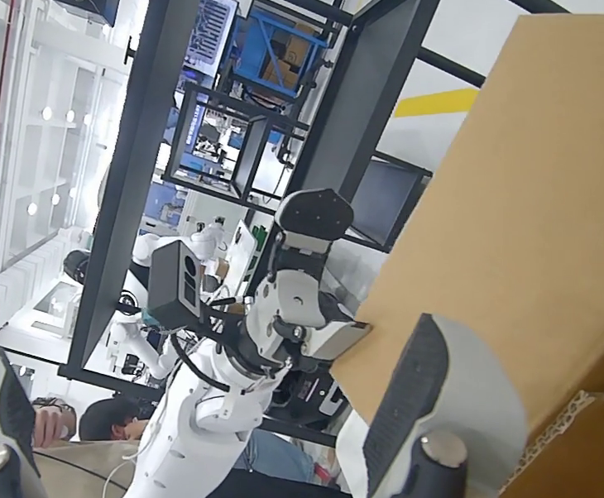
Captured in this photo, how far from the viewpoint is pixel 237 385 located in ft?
1.242

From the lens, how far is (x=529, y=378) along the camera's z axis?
7.27 inches

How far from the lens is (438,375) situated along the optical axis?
8.4 cm

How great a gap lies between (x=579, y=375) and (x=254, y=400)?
30.7 cm

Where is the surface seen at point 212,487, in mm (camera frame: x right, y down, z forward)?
(-104, 284, 429)

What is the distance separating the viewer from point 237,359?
1.178 feet

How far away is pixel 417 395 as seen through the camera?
0.087m

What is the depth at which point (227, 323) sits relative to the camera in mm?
365

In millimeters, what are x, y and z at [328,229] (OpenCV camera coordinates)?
(19, -11, 340)

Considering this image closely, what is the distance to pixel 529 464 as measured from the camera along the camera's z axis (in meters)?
0.176

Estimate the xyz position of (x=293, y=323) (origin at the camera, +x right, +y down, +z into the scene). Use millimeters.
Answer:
(-9, 63, 313)

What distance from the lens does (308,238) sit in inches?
13.30

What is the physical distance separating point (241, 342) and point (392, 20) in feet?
1.875

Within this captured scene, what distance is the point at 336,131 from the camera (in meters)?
0.756

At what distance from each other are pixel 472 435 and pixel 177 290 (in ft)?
0.808

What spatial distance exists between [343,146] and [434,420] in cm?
64.1
